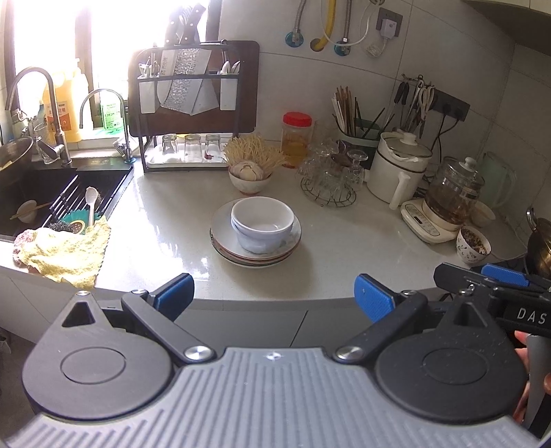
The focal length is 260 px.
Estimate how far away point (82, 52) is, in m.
0.632
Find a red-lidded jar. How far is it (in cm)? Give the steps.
Pixel: (297, 126)
Edges: (281, 139), (310, 140)
Size in the image = sqrt((310 - 281)^2 + (140 - 139)^2) = 29 px
Real size: about 9.2 cm
Depth = focal length * real size / size in the image = 260 * 9.2 / 29 = 82.5 cm
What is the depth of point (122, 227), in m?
0.534
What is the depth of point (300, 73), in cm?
73.3
